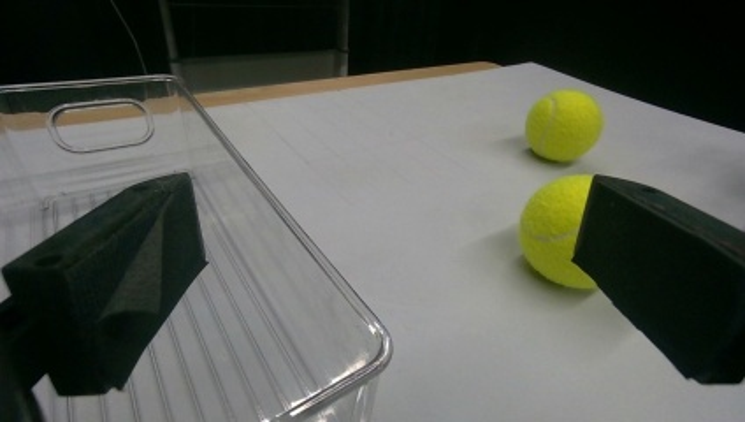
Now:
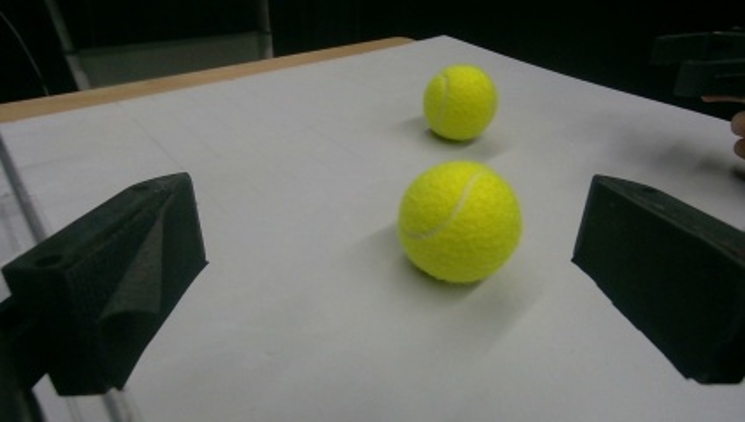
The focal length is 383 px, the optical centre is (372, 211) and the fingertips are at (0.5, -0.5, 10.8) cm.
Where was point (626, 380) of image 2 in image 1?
out of view
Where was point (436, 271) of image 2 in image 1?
[556, 275]
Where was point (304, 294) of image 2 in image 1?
[430, 282]
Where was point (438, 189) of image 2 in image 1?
[570, 197]
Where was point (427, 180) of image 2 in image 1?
[558, 189]
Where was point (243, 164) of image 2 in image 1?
[360, 165]
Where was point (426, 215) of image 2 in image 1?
[557, 220]
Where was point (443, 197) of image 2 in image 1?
[575, 205]
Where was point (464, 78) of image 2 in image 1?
[573, 102]
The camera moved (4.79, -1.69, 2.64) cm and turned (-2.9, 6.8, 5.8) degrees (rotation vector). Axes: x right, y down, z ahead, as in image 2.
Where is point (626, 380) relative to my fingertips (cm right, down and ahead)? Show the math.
Match in image 1: out of view, so can't triangulate
Depth by eye ≈ 18.0 cm
Right of the camera ≈ 12.1 cm
Down from the camera ≈ 8.1 cm
From the fingertips = (right, down, depth) - fingertips = (12.1, 8.1, 18.0) - (0.5, -0.5, 10.8) = (11.6, 8.6, 7.2) cm
Between the fingers? no
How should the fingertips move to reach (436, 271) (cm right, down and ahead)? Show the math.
Match in image 1: (556, 275)
Lens distortion: small
Without the rotation = (556, 275) rotated by (2.9, -6.8, -5.8) degrees = (506, 237)
Shift in x = 506 - 436 = 70 px
Pixels from centre = 506 - 372 = 134 px
Depth = (focal length · move right - pixels from centre · move ahead) / shift = (383 · 4.79 - 134 · 2.64) / 70 = (1834.57 - 353.76) / 70 = 1480.81 / 70 = 21.2 cm
Right of the camera = (x - centre x) · depth / focal length = (436 - 372) · 21.2 / 383 = 3.5 cm
Down from the camera = (y - centre y) · depth / focal length = (271 - 211) · 21.2 / 383 = 3.3 cm
From the fingertips = (right, down, depth) - fingertips = (3.5, 3.3, 21.2) - (0.5, -0.5, 10.8) = (3.0, 3.8, 10.4) cm
Between the fingers? no
